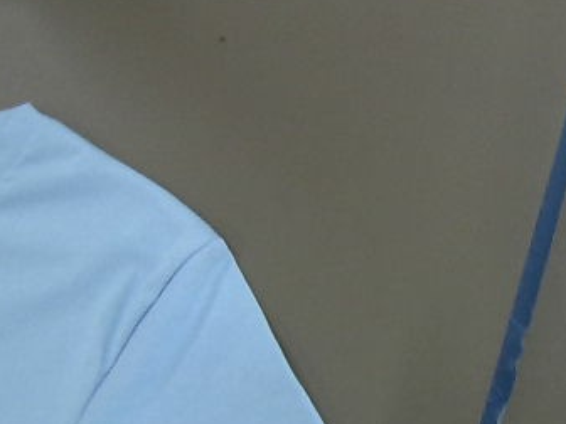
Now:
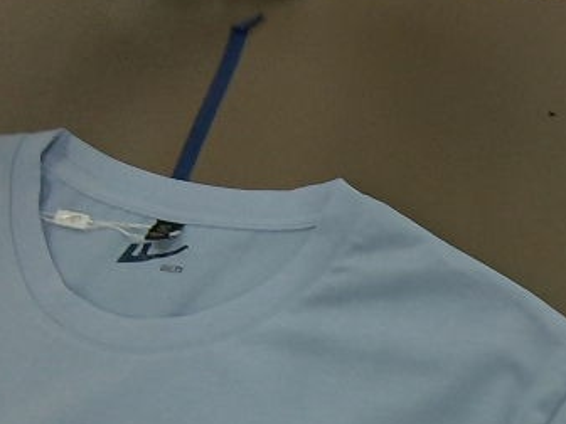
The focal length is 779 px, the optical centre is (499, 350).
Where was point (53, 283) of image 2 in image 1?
out of view
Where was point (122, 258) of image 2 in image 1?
out of view
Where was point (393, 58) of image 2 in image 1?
[97, 0]
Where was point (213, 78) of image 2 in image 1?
out of view
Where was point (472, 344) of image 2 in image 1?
[106, 237]
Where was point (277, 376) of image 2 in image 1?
out of view
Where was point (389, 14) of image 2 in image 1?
out of view
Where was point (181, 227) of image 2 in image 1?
out of view
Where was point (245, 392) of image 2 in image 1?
out of view
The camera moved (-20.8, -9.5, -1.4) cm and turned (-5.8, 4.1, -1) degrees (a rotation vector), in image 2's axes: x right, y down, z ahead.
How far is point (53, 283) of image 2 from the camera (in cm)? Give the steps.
Match in image 1: out of view, so can't triangulate
Depth by eye ≈ 39.9 cm
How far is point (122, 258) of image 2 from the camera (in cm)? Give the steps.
Match in image 1: out of view, so can't triangulate
Depth by eye ≈ 40.2 cm
